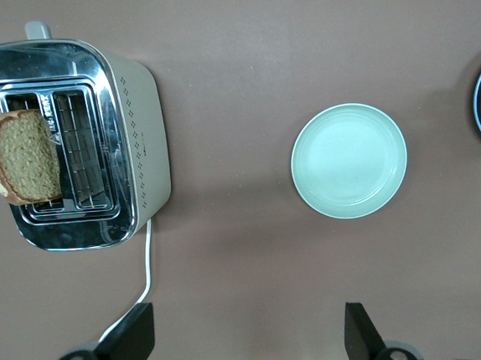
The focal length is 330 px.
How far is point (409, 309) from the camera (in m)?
0.645
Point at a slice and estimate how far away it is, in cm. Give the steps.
Pixel: (28, 158)
Edge pixels: (24, 110), (31, 202)
Size in pixels = √((31 - 24)² + (202 - 110)²) = 92 px
True size ≈ 10.5 cm
Depth = focal length · true size / size in pixels = 330 · 10.5 / 92 = 37.7 cm
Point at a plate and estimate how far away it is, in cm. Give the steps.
Pixel: (349, 160)
Edge pixels: (291, 161), (406, 161)
Size in pixels = 406 - 291 = 115 px
True size ≈ 20.0 cm
Depth = focal length · true size / size in pixels = 330 · 20.0 / 115 = 57.4 cm
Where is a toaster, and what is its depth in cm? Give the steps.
Pixel: (95, 95)
Edge pixels: (74, 40), (96, 248)
Size in pixels = √((96 - 74)² + (248 - 40)²) = 209 px
True size ≈ 24.5 cm
Depth = focal length · true size / size in pixels = 330 · 24.5 / 209 = 38.7 cm
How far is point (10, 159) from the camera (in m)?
0.344
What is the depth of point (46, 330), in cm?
63.0
